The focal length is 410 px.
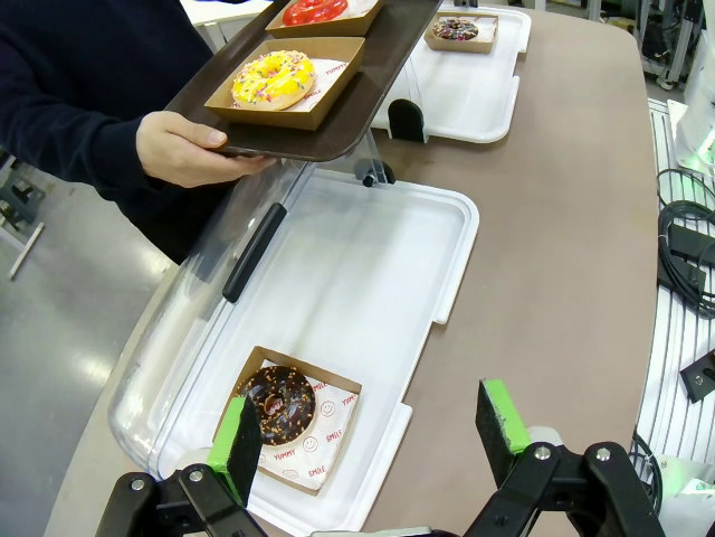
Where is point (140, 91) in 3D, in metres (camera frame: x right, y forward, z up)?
(-0.331, 0.514, 0.279)

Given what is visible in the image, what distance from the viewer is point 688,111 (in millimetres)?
628

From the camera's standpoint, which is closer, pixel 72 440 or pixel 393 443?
pixel 393 443

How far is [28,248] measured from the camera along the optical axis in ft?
7.260

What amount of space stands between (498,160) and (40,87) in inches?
26.86

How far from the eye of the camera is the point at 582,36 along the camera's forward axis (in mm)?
677

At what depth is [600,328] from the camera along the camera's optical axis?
0.416 metres

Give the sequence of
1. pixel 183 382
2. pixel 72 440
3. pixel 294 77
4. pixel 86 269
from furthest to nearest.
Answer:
1. pixel 86 269
2. pixel 72 440
3. pixel 294 77
4. pixel 183 382

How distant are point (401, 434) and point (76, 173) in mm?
467

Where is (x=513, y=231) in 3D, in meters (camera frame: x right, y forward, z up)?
(0.205, 0.501, 0.056)

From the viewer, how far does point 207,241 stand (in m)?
0.380

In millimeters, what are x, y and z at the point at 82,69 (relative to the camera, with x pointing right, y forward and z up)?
(-395, 433, 293)

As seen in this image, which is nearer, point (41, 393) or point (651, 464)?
point (651, 464)

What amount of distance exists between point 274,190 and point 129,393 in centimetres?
23.1

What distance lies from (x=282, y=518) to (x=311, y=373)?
172 mm

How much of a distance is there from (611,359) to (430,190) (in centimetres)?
31.5

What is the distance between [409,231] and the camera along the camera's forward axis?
53.0 cm

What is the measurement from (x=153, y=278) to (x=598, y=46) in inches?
76.99

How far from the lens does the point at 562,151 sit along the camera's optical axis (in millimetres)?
545

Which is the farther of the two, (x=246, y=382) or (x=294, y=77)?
(x=246, y=382)

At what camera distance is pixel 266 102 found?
1.177 feet

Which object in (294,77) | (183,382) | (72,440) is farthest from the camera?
(72,440)

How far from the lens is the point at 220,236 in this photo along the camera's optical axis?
0.372 m
